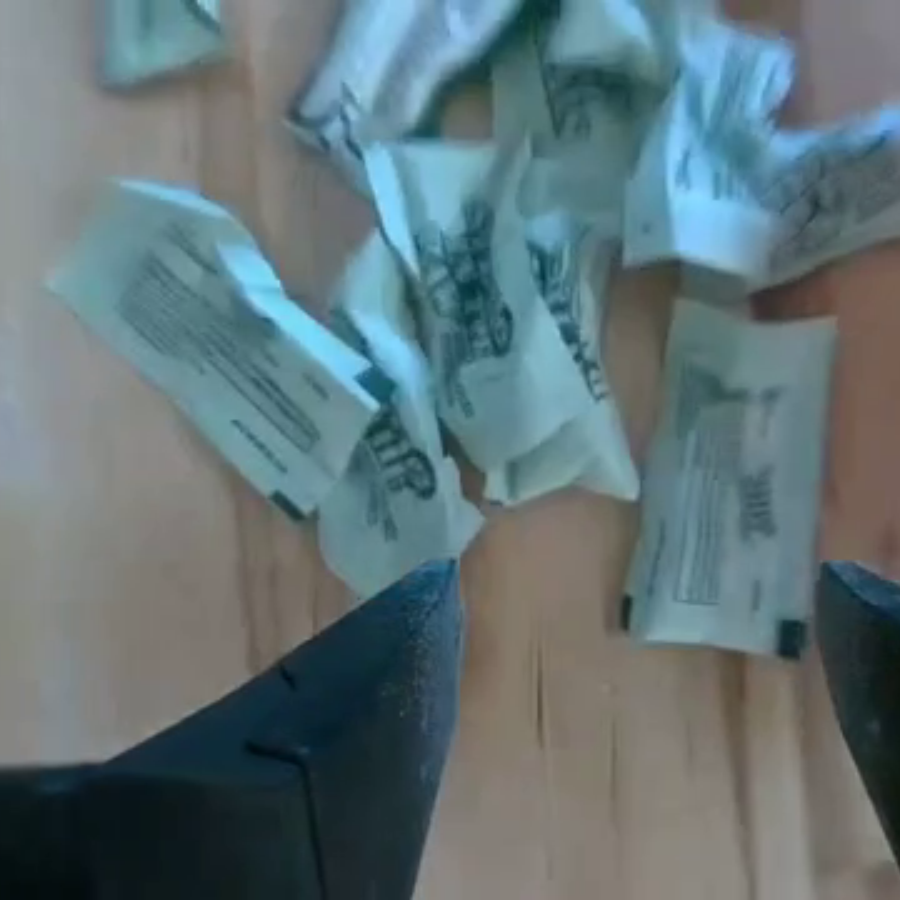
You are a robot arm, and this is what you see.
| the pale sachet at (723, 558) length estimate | 59 mm |
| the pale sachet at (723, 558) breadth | 33 mm |
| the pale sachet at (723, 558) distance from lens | 146 mm |
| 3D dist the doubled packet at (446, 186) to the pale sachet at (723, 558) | 82 mm |
